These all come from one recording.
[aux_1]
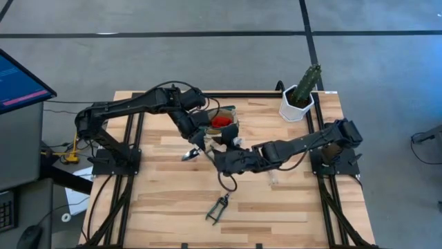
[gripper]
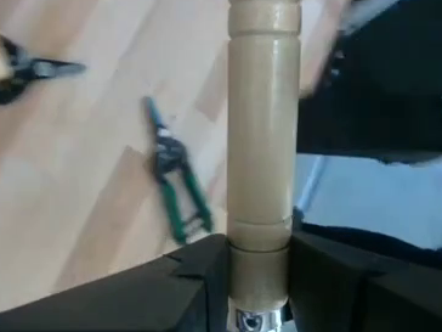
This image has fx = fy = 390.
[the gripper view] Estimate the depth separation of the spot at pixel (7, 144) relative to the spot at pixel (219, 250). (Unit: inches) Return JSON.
{"estimate_in": 8.1}

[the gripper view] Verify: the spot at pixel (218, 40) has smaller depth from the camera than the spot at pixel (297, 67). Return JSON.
{"estimate": false}

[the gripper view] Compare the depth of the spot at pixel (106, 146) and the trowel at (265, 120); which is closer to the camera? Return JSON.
{"estimate": "trowel at (265, 120)"}

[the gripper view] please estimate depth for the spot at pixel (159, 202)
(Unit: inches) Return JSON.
{"estimate_in": 15.9}

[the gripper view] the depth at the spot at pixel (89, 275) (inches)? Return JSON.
{"estimate_in": 14.0}

